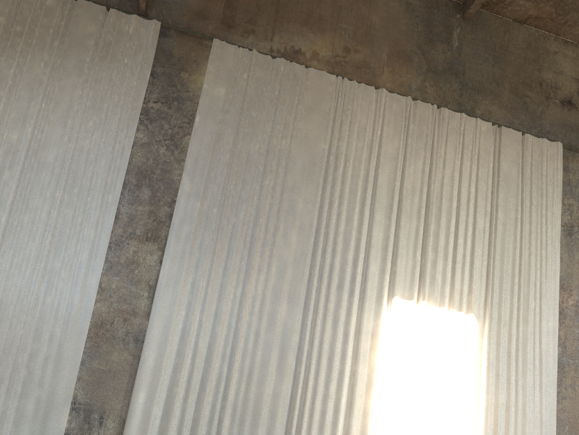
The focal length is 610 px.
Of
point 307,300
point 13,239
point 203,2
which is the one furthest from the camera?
point 203,2

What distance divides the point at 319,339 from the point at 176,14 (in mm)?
6729

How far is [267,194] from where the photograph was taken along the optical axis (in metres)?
11.2

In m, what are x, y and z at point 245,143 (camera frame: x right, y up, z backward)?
(-0.81, 1.32, -11.50)

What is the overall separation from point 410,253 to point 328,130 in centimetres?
283

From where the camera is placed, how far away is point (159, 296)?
10.1 meters

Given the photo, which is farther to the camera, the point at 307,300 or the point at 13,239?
the point at 307,300

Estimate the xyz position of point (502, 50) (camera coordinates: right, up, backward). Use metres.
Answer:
(4.75, 3.67, -14.15)

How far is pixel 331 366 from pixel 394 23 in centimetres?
752

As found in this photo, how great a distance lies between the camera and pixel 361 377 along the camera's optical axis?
10421 millimetres

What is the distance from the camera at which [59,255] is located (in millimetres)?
9899

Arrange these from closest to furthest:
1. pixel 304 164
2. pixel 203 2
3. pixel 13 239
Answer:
1. pixel 13 239
2. pixel 304 164
3. pixel 203 2

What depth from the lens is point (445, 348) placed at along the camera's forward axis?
1112 centimetres

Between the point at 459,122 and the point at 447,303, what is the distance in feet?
12.8

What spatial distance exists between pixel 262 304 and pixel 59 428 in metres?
3.76

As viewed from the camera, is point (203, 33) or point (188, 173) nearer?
point (188, 173)

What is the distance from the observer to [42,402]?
9.06 m

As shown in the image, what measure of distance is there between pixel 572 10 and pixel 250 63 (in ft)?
24.2

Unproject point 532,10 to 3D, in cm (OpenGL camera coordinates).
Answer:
(537, 452, -1419)

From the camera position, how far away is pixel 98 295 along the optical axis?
32.8 ft

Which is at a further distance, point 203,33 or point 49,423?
point 203,33

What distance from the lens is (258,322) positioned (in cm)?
1035

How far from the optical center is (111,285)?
10.1m
